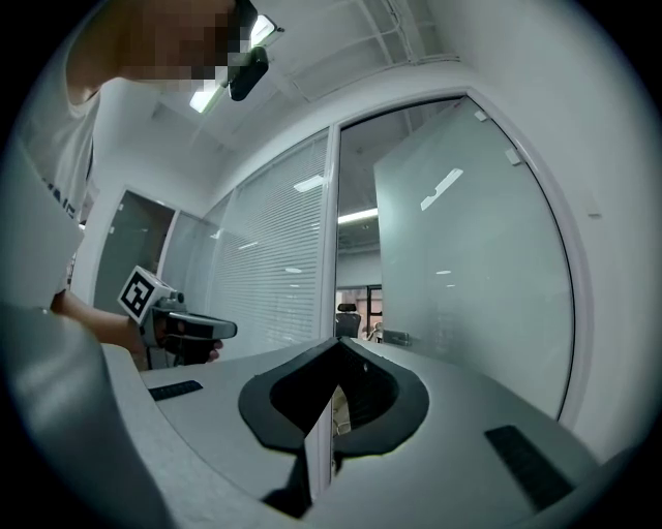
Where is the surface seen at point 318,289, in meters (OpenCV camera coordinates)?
(-0.057, 0.105, 0.580)

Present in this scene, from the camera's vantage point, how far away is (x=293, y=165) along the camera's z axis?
0.941 m

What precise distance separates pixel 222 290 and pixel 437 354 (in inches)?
49.17

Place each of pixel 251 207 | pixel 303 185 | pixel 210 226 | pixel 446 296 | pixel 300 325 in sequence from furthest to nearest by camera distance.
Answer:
pixel 210 226, pixel 251 207, pixel 303 185, pixel 300 325, pixel 446 296

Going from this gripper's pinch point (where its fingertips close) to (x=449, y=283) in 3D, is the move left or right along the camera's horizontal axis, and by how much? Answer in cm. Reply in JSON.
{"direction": "right", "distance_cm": 35.8}

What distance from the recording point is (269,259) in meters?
0.793

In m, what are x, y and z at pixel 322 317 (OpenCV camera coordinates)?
(-0.039, 0.200, 0.538)

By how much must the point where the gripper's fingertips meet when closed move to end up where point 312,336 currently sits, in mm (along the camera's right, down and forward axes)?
(-68, 221, 433)

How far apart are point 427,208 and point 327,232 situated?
0.395m

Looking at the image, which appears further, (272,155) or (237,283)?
(272,155)

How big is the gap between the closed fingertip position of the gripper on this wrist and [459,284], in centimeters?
47.8

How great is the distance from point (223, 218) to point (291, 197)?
937 millimetres

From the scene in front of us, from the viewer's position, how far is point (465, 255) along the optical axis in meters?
0.397

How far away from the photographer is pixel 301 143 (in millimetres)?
993

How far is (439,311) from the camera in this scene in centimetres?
40.2

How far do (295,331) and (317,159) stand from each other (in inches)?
36.53

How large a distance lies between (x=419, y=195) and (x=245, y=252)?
1000 mm

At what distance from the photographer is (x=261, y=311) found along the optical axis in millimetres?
727

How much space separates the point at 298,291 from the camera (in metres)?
0.638

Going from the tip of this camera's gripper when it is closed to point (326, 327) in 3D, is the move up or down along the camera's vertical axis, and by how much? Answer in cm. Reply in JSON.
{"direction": "down", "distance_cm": 17.9}

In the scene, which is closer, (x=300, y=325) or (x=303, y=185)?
(x=300, y=325)

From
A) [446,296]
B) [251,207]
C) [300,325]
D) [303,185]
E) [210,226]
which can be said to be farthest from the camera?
[210,226]

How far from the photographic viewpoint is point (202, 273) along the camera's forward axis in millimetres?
1271

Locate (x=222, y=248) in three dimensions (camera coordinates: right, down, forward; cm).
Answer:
(-91.7, -11.2, 114.0)

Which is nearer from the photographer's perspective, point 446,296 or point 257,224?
point 446,296

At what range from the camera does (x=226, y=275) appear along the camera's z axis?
39.31 inches

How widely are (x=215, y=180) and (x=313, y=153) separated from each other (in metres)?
2.076
